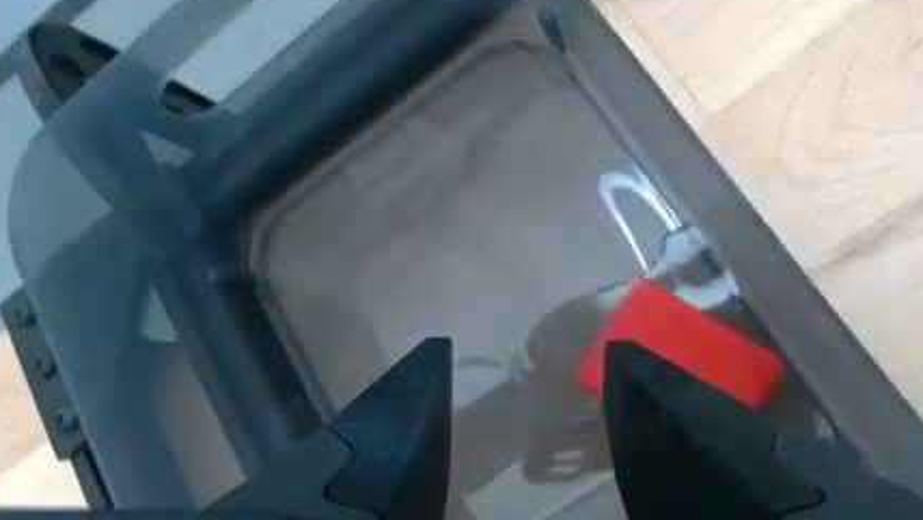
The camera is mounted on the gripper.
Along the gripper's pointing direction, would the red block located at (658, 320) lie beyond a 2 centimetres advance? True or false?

true

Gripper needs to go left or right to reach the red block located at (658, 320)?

Right for the red block located at (658, 320).

